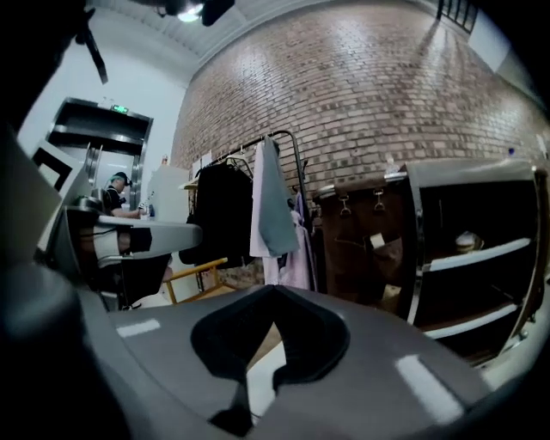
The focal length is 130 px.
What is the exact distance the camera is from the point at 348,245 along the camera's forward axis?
379 mm

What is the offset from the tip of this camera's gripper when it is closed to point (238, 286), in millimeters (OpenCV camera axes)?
(-378, 637, 1088)

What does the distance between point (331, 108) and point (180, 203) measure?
1.953 meters

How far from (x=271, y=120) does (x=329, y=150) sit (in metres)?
0.615

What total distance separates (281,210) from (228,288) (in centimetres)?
46.4

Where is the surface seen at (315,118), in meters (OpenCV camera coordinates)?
(0.296, -0.759, 0.816)

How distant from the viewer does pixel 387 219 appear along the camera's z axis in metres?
0.319

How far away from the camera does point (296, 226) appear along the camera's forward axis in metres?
0.546

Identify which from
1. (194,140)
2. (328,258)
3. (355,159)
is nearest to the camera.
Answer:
(328,258)

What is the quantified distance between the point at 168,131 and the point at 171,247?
3.625 m

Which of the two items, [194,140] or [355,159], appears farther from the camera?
[194,140]

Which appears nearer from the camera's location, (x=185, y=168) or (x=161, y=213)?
(x=161, y=213)

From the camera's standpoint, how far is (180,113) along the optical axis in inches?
84.36

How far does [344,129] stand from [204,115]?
2.053m

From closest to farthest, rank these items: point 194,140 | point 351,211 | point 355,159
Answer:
1. point 351,211
2. point 355,159
3. point 194,140

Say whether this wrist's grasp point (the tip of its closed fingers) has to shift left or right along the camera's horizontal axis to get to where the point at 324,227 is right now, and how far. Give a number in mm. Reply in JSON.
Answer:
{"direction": "right", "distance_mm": 181}

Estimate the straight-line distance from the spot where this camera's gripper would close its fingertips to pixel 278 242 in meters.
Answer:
0.336

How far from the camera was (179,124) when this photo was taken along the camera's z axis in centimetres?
207.5

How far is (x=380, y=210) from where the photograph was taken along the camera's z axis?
32.7 centimetres

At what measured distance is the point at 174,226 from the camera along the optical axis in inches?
4.11

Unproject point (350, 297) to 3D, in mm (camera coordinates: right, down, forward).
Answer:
(253, 274, 371)

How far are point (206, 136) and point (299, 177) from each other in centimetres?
160.7

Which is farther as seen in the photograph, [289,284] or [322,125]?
[322,125]

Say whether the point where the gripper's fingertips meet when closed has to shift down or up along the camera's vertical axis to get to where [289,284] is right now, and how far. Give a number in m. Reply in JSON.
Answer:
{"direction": "down", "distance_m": 0.236}

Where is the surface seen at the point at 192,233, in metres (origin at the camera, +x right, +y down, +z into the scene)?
(-0.086, 0.015, 0.119)

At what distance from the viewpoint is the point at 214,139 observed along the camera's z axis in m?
1.362

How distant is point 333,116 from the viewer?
0.755 m
